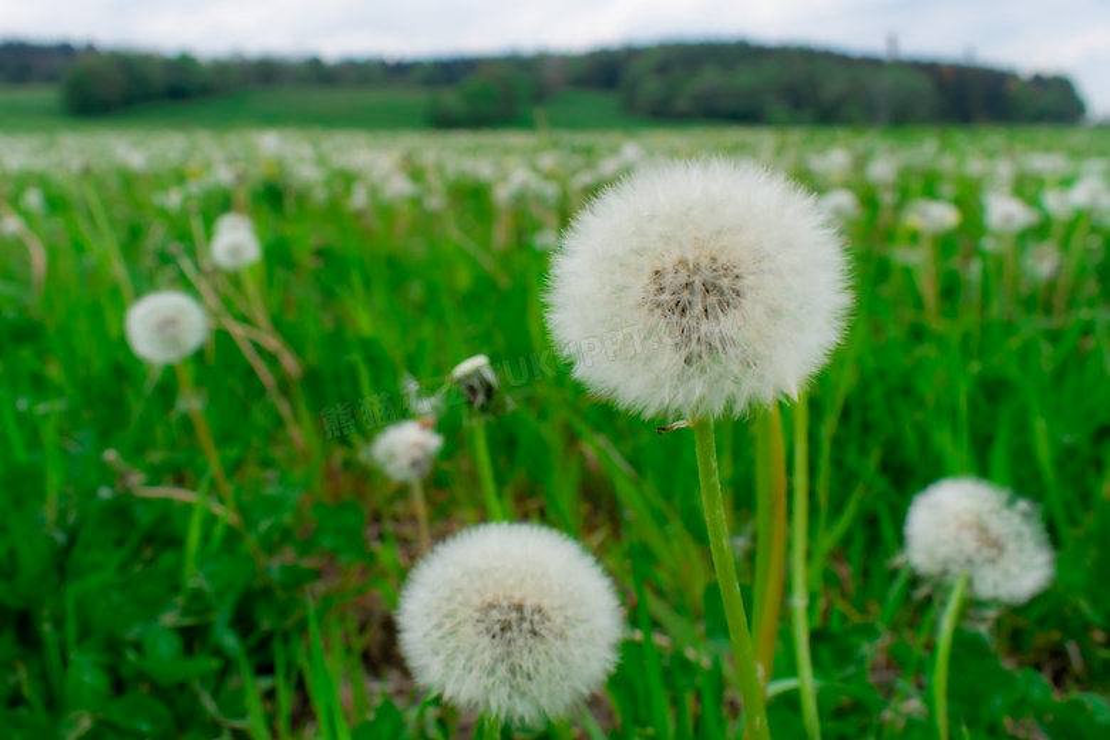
What's the camera's distance to the dark center of dandelion at pixel (696, 305)? No need to be exact.
Answer: Approximately 6 in.
Of the dandelion seed at pixel (698, 291) and the green stem at pixel (799, 569), which lies nearer to the camera?
Answer: Closer: the dandelion seed
What's the distance between the green stem at pixel (799, 569) and the dandelion seed at pixel (698, 291)? No need to be exact.
Answer: Straight line: 3 in.
